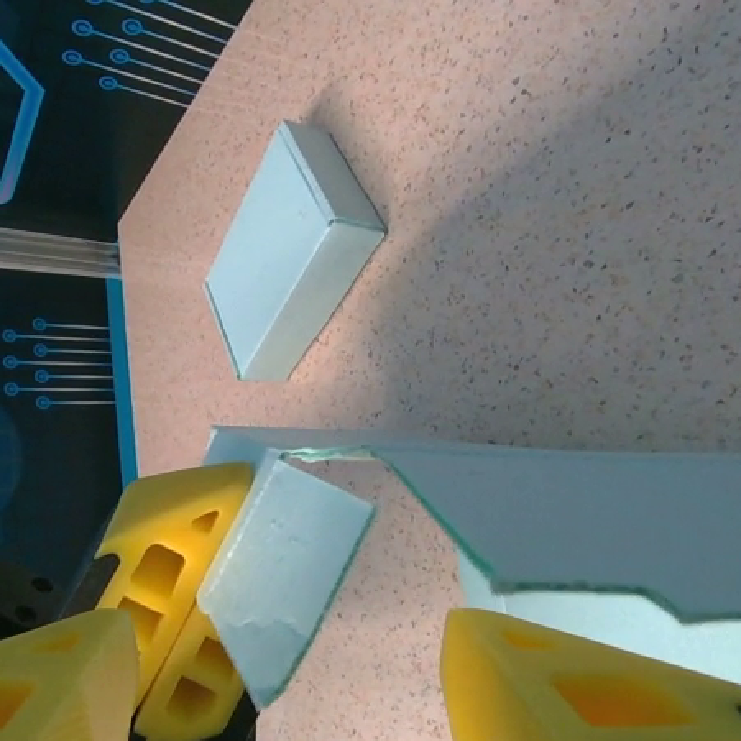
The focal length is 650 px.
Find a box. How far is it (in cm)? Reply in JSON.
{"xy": [306, 229], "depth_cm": 40.1}
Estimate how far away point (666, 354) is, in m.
0.26
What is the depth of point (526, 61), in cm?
31.3
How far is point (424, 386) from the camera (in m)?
0.37
